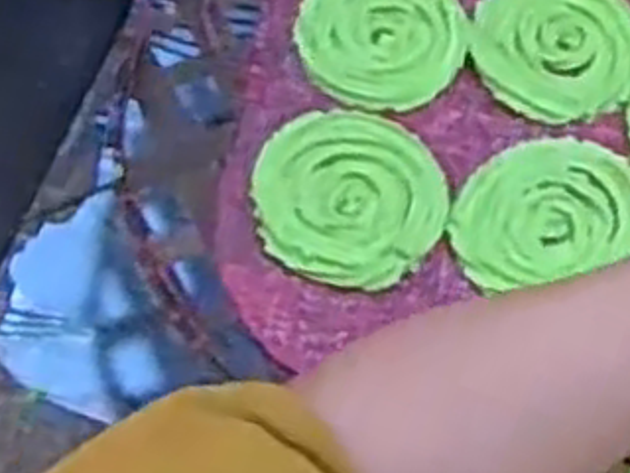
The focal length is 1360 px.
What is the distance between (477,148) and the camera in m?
0.592

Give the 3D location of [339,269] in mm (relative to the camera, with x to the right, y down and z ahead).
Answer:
(10, 13, 548)

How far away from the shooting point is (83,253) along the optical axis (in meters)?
0.799

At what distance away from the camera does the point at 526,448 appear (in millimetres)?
421

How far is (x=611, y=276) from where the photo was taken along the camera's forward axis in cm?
42.6

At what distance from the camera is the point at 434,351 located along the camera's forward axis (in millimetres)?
438

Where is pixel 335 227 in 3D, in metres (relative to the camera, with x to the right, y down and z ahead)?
(0.009, -0.004, 0.560)

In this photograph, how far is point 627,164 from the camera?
22.62 inches

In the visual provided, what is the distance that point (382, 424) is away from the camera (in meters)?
0.432

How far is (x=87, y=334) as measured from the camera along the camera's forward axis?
782 mm

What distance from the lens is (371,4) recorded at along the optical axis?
62.0 centimetres
